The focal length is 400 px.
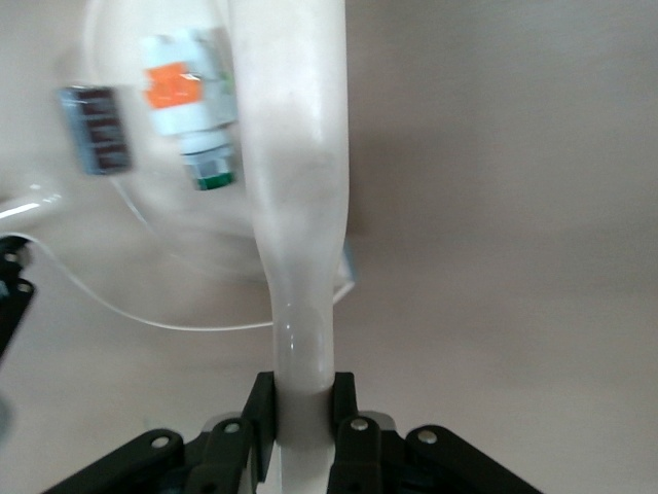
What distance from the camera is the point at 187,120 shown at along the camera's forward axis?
0.744 ft

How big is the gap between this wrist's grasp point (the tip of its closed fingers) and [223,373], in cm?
18.2

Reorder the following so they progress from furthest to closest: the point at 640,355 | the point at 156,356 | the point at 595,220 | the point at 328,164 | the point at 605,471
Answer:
the point at 156,356, the point at 605,471, the point at 640,355, the point at 595,220, the point at 328,164

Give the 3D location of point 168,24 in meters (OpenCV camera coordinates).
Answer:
(-0.092, -0.127, 0.223)

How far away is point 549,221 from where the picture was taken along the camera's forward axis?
0.723ft

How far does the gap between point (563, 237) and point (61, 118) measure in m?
0.327

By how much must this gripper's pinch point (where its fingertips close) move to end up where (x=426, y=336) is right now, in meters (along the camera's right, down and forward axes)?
(0.075, 0.000, 0.107)

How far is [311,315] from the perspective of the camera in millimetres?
151

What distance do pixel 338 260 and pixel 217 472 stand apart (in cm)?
8.7

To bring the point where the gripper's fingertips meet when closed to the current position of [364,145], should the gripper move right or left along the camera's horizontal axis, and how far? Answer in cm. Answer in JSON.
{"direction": "right", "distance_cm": 3.0}

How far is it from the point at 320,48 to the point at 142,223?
206 mm

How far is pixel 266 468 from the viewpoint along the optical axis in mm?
133

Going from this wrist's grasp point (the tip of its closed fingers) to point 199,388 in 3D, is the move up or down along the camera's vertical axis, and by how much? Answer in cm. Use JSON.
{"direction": "down", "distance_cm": 6.0}

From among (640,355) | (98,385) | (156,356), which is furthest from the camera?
(98,385)

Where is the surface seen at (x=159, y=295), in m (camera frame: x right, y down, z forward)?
(-0.132, 0.036, 0.305)

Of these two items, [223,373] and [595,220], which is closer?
[595,220]

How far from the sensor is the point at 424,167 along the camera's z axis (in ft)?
0.739

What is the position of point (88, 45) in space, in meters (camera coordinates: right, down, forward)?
(-0.149, -0.124, 0.242)

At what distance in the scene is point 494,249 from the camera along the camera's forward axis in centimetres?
23.5

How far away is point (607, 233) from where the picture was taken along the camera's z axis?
0.705ft

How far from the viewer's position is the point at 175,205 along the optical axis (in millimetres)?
266

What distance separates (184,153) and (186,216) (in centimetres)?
4.6

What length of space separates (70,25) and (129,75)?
48 millimetres

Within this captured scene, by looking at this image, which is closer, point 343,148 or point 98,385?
point 343,148

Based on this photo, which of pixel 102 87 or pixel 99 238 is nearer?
pixel 102 87

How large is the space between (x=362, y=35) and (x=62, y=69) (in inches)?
7.65

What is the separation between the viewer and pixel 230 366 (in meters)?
0.319
